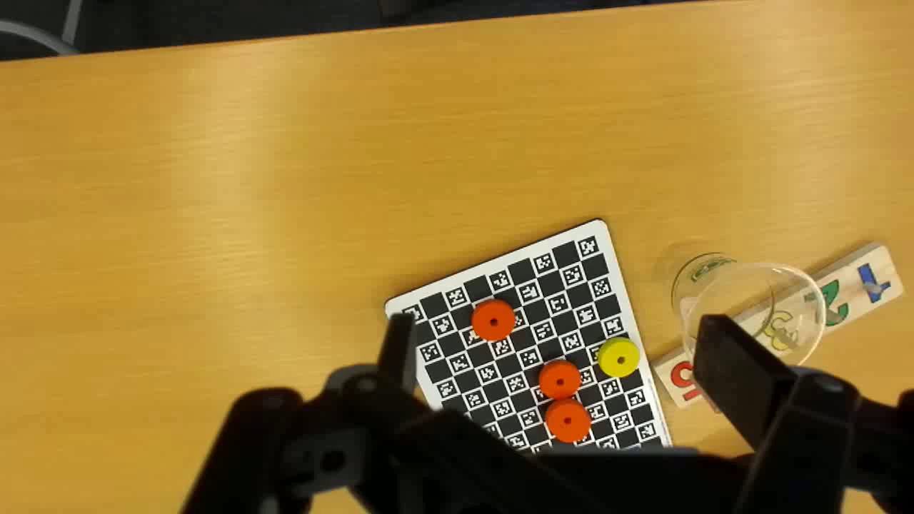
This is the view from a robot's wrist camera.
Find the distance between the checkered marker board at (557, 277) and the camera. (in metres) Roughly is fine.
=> Estimated at 0.45 metres.
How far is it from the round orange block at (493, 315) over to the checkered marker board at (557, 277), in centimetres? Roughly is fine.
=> Just about 6 centimetres.
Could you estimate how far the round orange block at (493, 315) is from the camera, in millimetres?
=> 450 millimetres or so.
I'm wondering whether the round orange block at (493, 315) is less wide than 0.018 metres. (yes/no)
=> no
